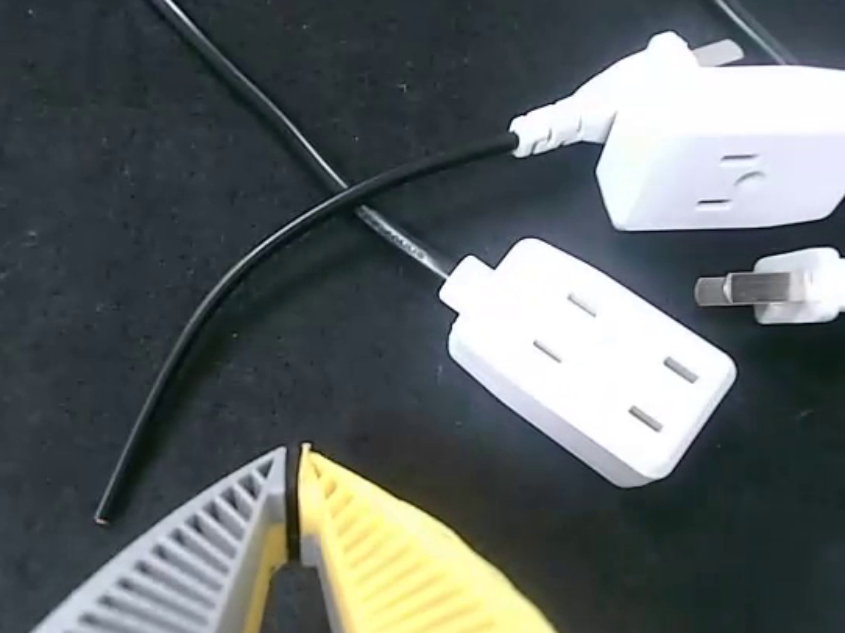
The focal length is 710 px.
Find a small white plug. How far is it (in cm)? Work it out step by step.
Location: (799, 286)
Endpoints: (770, 256), (770, 323)
Apparent span = 323 - 256 = 67 px
Physical span ~ 1.4 cm
Depth = focal length * physical span / apparent span = 710 * 1.4 / 67 = 14.8 cm
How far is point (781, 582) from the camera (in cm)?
14.4
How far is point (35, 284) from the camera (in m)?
0.168
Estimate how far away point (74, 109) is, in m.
0.180
